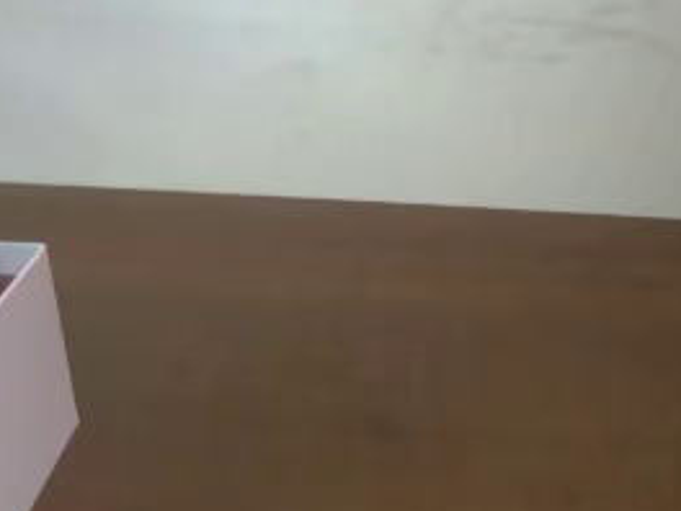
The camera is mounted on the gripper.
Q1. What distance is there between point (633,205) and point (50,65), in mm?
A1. 434mm

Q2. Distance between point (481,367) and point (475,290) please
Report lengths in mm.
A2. 81mm

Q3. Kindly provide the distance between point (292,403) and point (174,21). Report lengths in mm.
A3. 309mm

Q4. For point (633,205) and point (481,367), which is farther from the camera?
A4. point (633,205)

